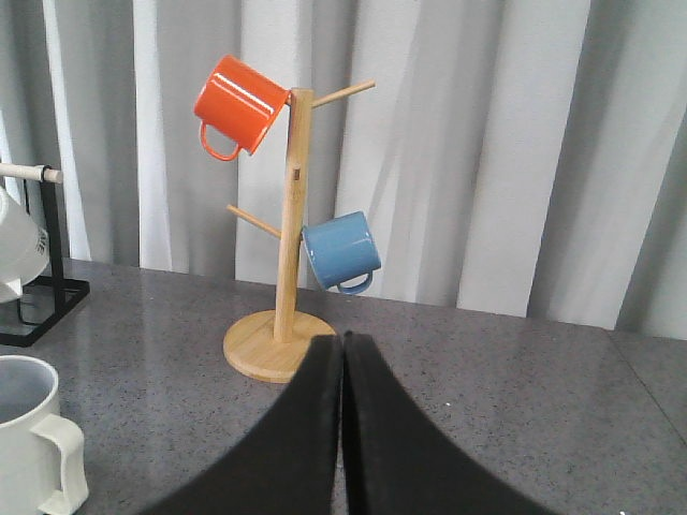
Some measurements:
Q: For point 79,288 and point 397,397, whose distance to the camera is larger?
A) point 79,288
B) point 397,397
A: A)
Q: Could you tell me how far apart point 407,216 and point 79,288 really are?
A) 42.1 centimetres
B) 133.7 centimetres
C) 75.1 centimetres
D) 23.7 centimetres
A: A)
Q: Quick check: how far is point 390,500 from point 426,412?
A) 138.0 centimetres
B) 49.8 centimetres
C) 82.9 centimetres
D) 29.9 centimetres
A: B)
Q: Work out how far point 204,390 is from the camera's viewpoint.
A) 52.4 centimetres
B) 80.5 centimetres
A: A)
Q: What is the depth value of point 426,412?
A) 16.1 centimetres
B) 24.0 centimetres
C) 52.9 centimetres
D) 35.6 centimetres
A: C)
